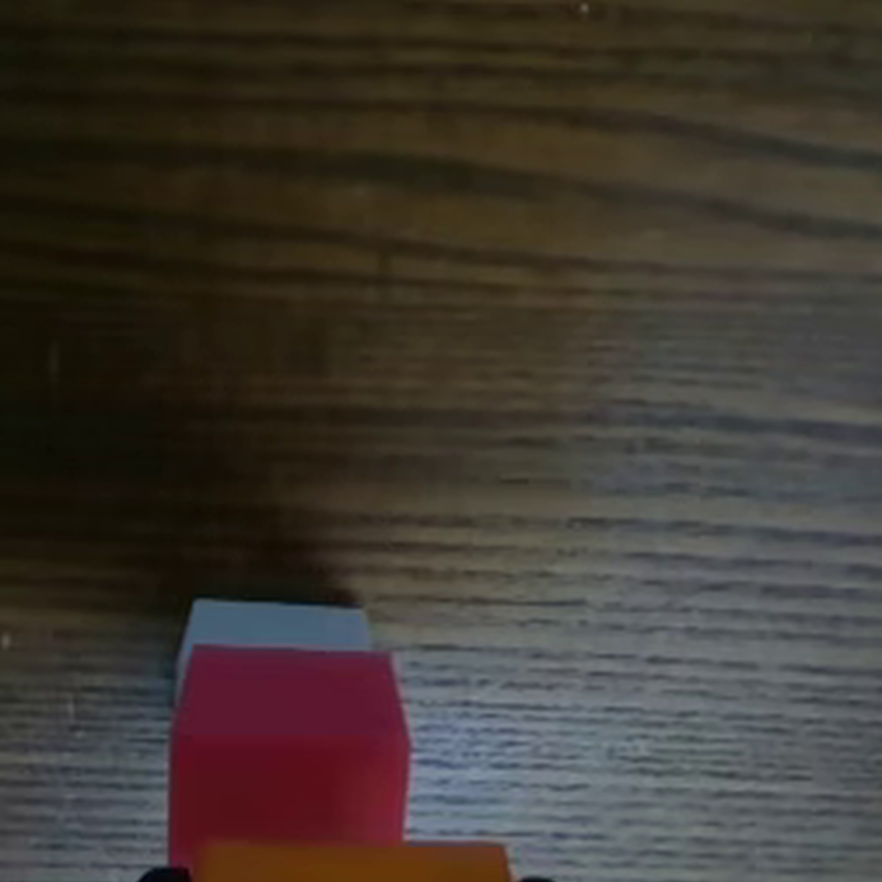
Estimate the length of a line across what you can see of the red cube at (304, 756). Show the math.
Real size ~ 2.5 cm
Endpoints: (173, 756), (407, 756)
Apparent size = 407 - 173 = 234 px
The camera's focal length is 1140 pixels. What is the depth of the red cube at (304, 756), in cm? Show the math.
Depth = focal length * real size / apparent size = 1140 * 2.5 / 234 = 12.2 cm
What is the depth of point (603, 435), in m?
0.167
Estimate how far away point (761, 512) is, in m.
0.171
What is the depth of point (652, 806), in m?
0.181
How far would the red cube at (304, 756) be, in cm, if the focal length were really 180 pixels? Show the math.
Depth = focal length * real size / apparent size = 180 * 2.5 / 234 = 1.9 cm
